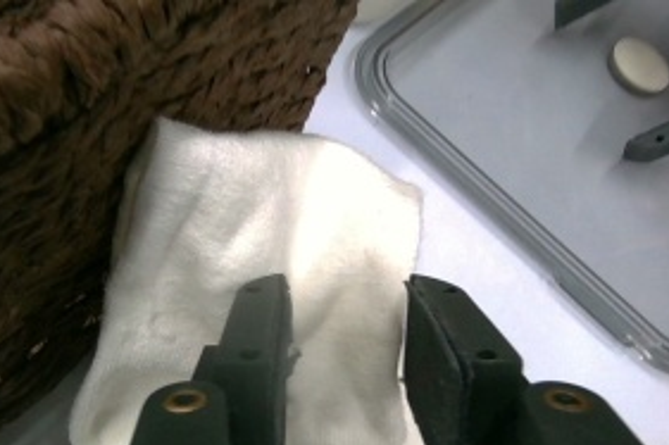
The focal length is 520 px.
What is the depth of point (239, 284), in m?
0.095
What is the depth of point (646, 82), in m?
0.269
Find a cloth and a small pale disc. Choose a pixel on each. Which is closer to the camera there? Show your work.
Cloth: at (270, 224), depth ≈ 9.4 cm
Small pale disc: at (641, 65), depth ≈ 27.3 cm
Compare the depths: 9.4 < 27.3
Answer: cloth
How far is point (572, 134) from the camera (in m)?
0.247
